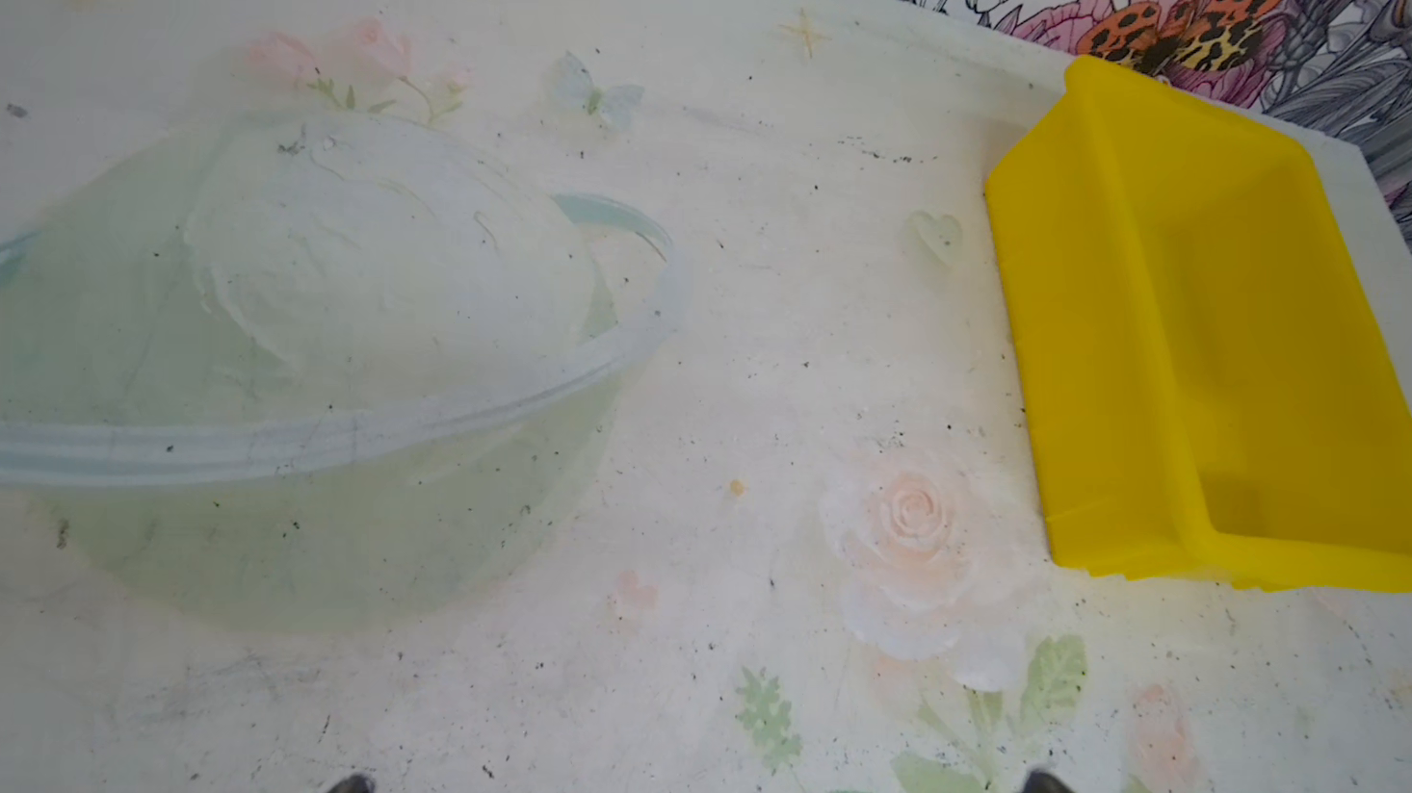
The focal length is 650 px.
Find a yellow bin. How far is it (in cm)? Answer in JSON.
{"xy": [1227, 451], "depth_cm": 38.0}
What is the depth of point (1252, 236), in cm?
38.9
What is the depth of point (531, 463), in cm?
24.3
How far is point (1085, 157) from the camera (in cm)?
30.8
